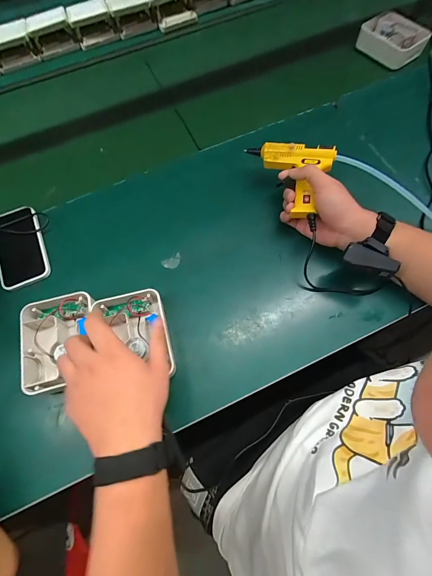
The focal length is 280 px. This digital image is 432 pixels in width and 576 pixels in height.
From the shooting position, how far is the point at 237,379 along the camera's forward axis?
1.581ft

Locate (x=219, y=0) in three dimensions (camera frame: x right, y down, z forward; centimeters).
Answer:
(0.9, -72.6, 71.0)

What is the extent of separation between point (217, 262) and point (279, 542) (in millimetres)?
426

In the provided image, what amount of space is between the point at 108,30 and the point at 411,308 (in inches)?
36.74

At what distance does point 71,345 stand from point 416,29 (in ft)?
3.01

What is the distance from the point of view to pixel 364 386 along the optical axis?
405 mm

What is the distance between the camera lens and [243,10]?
731mm

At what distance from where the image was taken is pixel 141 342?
0.39m

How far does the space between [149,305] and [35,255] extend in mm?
219

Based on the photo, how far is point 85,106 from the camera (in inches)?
31.06

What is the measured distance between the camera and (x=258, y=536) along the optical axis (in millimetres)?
391

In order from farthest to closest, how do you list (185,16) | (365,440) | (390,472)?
(185,16) → (365,440) → (390,472)

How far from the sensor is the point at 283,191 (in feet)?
1.50

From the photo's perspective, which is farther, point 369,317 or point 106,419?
point 369,317

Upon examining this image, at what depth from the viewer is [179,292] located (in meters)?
0.53

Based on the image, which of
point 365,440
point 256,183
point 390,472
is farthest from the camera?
point 256,183

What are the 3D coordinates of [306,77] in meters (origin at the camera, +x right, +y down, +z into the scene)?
(0.258, -0.596, 0.796)

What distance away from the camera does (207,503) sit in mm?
472

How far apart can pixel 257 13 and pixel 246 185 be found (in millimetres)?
616

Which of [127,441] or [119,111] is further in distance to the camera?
[119,111]

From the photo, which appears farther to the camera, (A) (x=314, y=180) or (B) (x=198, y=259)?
(B) (x=198, y=259)

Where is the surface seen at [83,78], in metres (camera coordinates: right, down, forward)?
(-0.337, -0.534, 0.715)

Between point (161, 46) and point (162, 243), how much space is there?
23.79 inches
